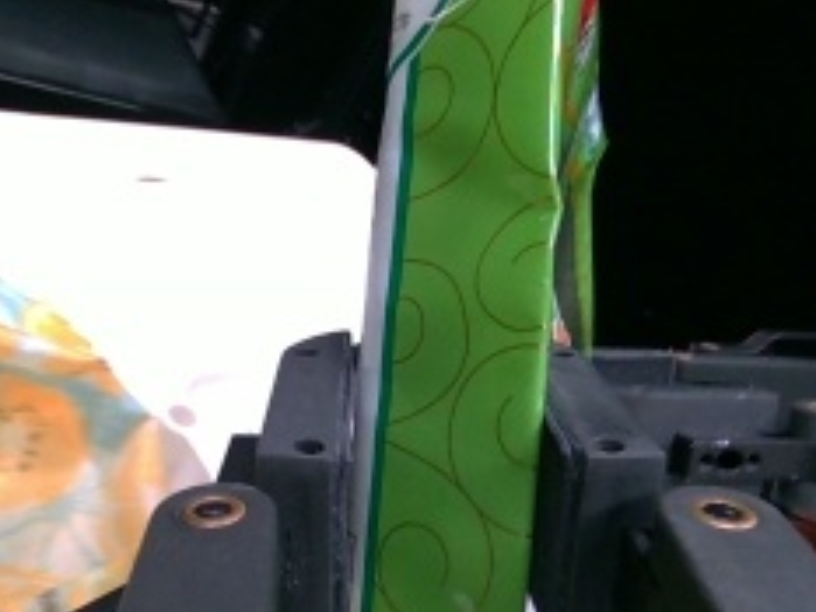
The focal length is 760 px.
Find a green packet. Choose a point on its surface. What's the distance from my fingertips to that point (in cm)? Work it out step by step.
Where the fingertips would meet: pixel (446, 412), depth ≈ 11.2 cm
Green packet: pixel (488, 152), depth ≈ 8.8 cm
Forward = object depth - fingertip depth = 8.8 - 11.2 = -2.4 cm
Right of the fingertips ≈ 0.3 cm
Down from the fingertips ≈ -3.1 cm
Distance = √(forward² + right² + down²) = √((-2.4)² + 0.3² + (-3.1)²) = 3.9 cm
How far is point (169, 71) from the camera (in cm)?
107.7
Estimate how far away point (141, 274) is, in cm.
39.2
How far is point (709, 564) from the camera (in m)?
0.067
